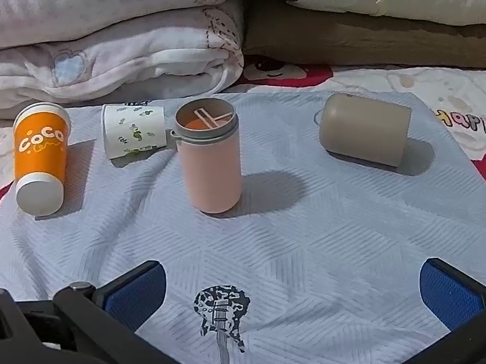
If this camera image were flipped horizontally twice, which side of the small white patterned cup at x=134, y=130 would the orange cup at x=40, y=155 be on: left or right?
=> left
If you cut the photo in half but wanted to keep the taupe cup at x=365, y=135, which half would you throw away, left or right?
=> left
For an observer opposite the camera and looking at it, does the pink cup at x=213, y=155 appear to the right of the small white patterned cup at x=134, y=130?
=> no
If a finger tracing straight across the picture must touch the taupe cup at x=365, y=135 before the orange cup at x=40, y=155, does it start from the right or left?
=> right
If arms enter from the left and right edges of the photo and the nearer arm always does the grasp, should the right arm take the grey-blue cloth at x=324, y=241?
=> yes
